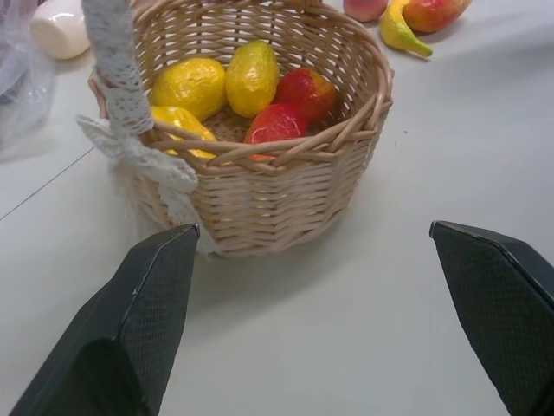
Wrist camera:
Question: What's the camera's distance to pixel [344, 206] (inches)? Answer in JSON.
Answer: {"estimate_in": 9.2}

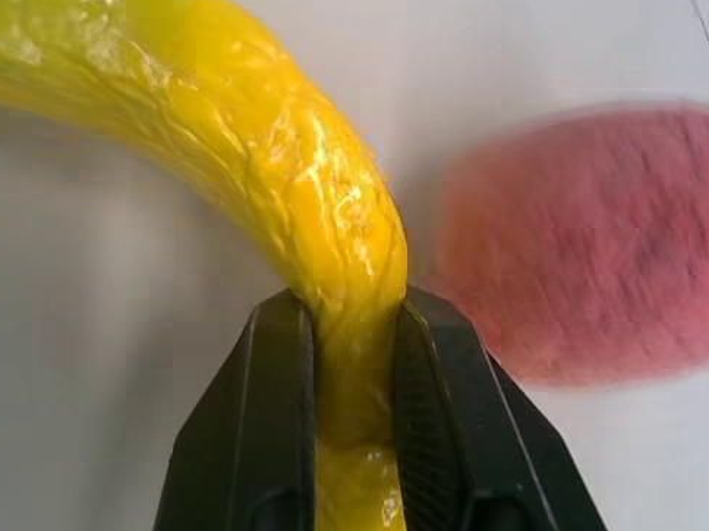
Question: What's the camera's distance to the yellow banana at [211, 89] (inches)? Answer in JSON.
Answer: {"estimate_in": 2.8}

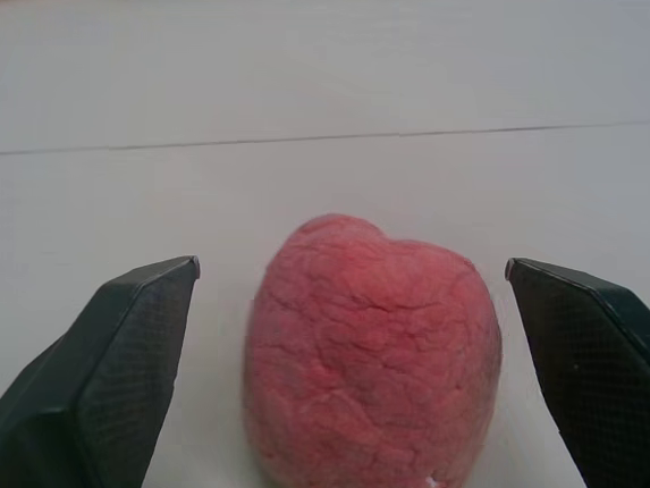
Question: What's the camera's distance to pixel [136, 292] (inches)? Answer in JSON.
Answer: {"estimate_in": 2.7}

